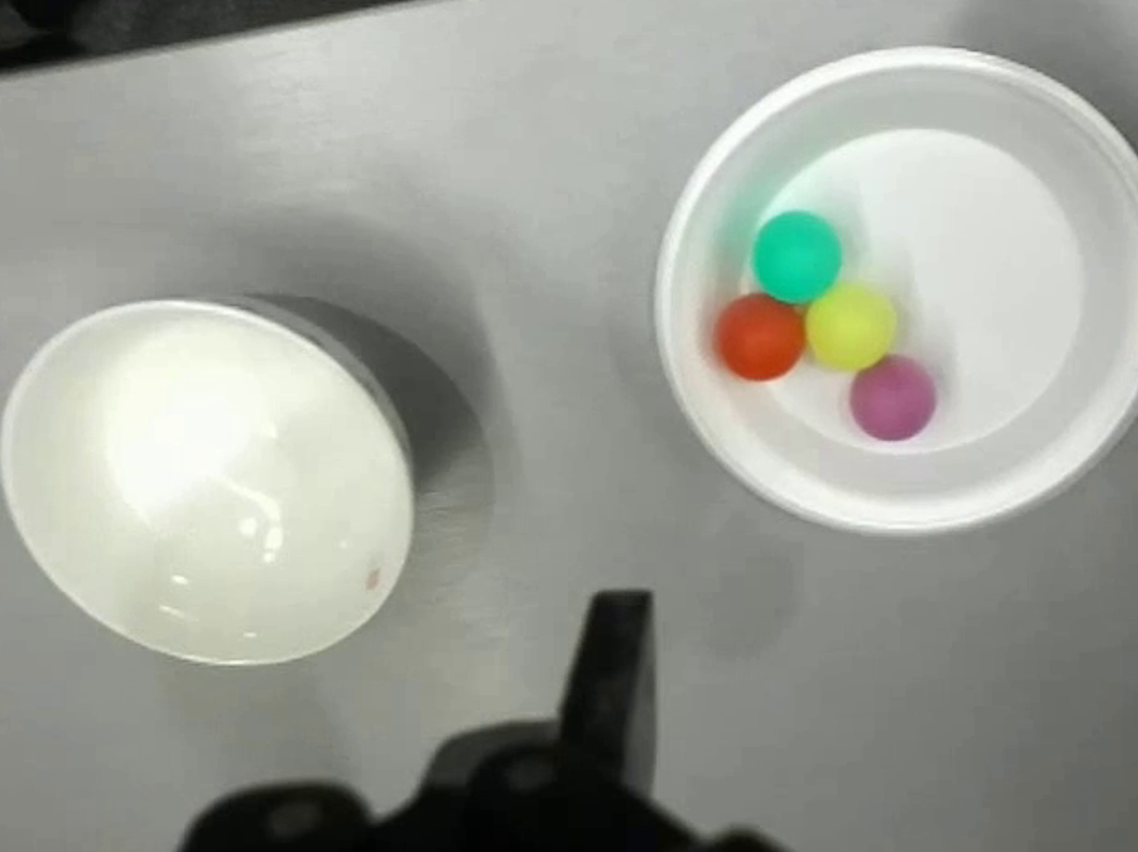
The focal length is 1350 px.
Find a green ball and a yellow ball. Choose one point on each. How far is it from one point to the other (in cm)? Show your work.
Green ball: pixel (797, 259), depth ≈ 56.7 cm
Yellow ball: pixel (849, 325), depth ≈ 58.1 cm
Offset in the image plane ≈ 3.5 cm
Depth offset = 58.1 - 56.7 = 1.4 cm
Distance = √(offset in the image plane² + depth offset²) = √(3.5² + 1.4²) = 3.8 cm
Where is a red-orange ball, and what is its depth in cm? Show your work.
Location: (760, 336)
Edges: (712, 337), (805, 337)
Size in pixels = 805 - 712 = 93 px
Physical size ≈ 4.0 cm
Depth = focal length × physical size / size in pixels = 1350 × 4.0 / 93 = 58.1 cm
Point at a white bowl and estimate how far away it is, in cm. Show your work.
Location: (200, 487)
Edges: (205, 303), (205, 664)
Size in pixels = 664 - 303 = 361 px
Physical size ≈ 16.4 cm
Depth = focal length × physical size / size in pixels = 1350 × 16.4 / 361 = 61.3 cm
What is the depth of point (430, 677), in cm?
71.0
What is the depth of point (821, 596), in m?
0.682
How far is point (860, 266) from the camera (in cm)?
60.3
